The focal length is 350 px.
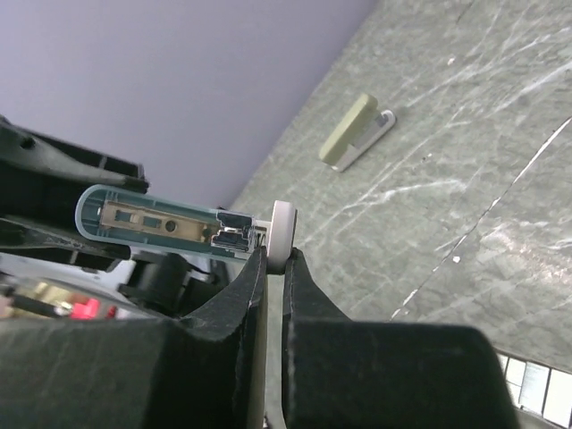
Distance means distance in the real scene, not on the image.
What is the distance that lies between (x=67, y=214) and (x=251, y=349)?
0.220 metres

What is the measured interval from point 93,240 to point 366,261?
264 millimetres

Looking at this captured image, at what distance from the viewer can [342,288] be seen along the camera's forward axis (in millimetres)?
378

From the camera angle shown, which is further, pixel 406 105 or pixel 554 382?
pixel 406 105

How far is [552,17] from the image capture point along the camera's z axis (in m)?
0.328

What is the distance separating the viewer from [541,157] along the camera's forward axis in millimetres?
272

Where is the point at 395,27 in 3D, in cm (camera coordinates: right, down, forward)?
(16.8, -30.2, 56.8)

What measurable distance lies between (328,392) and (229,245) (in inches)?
6.08

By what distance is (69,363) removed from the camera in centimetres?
3.2

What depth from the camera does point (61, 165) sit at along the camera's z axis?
19.4cm

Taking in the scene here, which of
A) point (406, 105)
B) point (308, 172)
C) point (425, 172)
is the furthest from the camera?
point (308, 172)

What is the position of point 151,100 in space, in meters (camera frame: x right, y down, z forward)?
(-0.272, -0.217, 0.676)

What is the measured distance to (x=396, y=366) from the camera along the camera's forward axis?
0.102ft

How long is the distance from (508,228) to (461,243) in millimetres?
37

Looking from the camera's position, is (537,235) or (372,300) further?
(372,300)

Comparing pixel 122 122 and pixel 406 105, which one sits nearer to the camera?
pixel 406 105

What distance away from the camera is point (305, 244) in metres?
0.474

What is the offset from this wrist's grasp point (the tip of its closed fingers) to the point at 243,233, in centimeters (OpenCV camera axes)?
(-2.0, -0.8, 3.1)

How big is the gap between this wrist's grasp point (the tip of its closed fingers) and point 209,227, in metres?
0.050

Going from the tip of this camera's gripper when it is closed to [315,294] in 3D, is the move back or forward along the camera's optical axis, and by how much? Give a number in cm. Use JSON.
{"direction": "back", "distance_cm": 5.5}

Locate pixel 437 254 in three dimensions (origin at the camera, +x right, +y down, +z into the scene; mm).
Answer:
(126, 36, 305)

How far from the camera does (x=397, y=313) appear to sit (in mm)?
309

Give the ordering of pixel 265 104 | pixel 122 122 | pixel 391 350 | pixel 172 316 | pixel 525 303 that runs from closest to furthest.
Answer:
pixel 391 350 < pixel 525 303 < pixel 172 316 < pixel 122 122 < pixel 265 104

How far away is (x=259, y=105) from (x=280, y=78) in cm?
7.0

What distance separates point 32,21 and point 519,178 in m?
0.738

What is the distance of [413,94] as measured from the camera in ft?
1.454

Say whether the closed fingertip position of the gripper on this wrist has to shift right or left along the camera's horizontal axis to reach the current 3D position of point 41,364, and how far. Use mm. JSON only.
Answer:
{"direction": "left", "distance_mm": 17}
